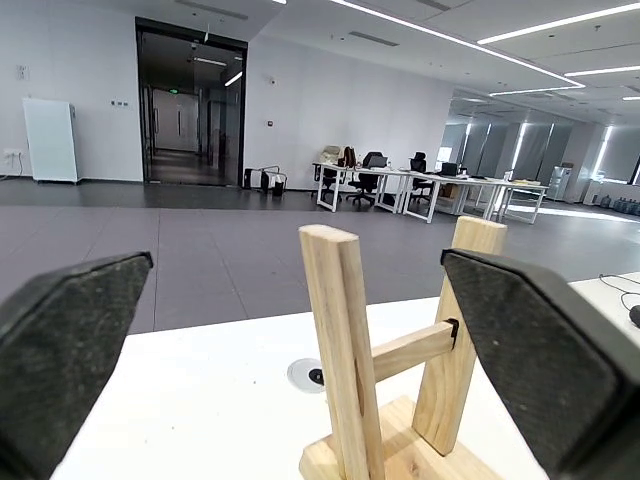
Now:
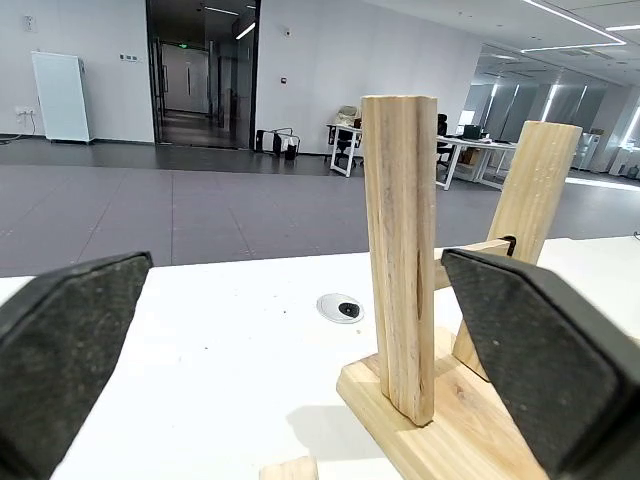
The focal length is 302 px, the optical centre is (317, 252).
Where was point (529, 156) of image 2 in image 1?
hidden
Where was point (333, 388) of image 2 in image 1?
[296, 468]
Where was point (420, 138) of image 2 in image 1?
[346, 271]
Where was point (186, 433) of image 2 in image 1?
out of view
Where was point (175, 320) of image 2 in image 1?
[146, 399]
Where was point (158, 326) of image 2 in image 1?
[128, 407]
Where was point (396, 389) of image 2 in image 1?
[350, 475]
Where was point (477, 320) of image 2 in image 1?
on the gripper
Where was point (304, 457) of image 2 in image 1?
out of view
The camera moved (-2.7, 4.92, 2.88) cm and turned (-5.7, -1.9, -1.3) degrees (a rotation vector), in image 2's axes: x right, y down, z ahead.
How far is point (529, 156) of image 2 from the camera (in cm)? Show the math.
Same point in image 1: hidden, so can't triangulate
Estimated depth ≈ 24.4 cm
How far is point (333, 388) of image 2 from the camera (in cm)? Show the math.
Same point in image 1: (296, 468)
Lens distortion: small
Without the rotation = (296, 468) rotated by (5.7, 1.9, 1.3) degrees = (303, 425)
Parallax in y = 425 − 388 = 37 px
Pixels from centre = 425 − 252 = 173 px
Depth = (focal length × move down − pixels from centre × move ahead) / parallax = (302 × 4.92 − 173 × 2.88) / 37 = (1485.84 − 498.24) / 37 = 987.6 / 37 = 26.7 cm
